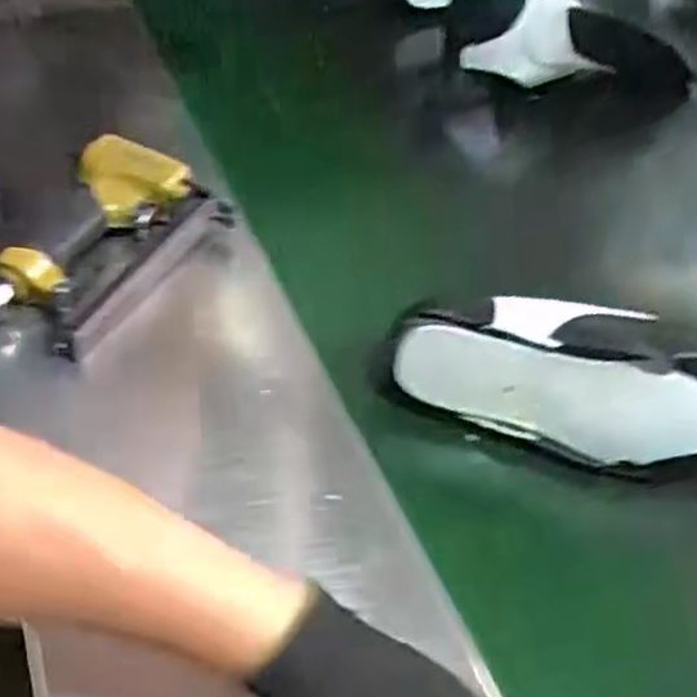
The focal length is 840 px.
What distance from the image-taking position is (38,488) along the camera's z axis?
0.327 meters

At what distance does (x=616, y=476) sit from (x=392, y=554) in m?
0.187

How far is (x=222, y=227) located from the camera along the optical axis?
2.151ft

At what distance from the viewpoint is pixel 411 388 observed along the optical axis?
1.937ft

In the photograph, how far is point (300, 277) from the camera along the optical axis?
1315 mm

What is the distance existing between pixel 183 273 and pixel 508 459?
0.275 m

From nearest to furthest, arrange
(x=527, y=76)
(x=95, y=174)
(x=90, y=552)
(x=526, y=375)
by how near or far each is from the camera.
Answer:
(x=90, y=552) < (x=526, y=375) < (x=95, y=174) < (x=527, y=76)

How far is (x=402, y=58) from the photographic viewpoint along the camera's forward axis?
44.72 inches

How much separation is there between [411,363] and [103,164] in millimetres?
289

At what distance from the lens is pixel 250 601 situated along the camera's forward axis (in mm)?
327

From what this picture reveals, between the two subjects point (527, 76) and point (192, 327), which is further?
point (527, 76)

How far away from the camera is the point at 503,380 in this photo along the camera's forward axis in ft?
1.894

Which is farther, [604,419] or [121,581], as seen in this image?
[604,419]

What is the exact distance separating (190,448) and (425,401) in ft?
0.589

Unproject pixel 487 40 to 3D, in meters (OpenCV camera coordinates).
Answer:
(0.139, -0.314, 0.894)

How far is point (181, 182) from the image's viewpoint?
658mm

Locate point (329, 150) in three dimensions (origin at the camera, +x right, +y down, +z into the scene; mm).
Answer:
(-27, -244, 1053)

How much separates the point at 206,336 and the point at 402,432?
160mm

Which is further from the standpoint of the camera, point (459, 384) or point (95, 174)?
point (95, 174)

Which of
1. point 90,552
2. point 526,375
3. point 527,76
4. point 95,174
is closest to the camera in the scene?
point 90,552

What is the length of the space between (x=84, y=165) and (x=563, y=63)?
0.541 metres

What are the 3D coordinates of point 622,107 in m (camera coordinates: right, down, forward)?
(0.304, -0.270, 0.997)

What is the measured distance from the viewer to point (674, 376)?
552 millimetres
